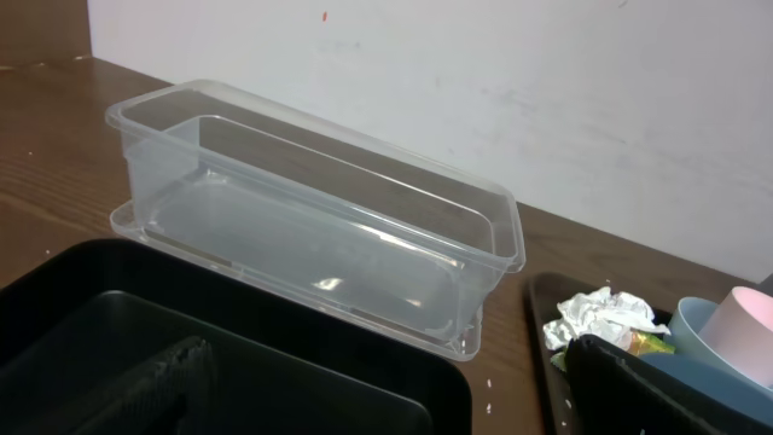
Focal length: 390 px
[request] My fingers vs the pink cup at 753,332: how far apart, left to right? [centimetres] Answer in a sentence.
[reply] The lateral shift required before the jaws line up with the pink cup at 753,332 is 31.5cm right.
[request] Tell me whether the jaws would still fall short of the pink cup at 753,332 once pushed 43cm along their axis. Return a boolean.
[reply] False
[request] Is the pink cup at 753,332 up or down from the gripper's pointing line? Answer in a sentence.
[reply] To aim directly at the pink cup at 753,332, the end effector must shift, in its own frame, down.
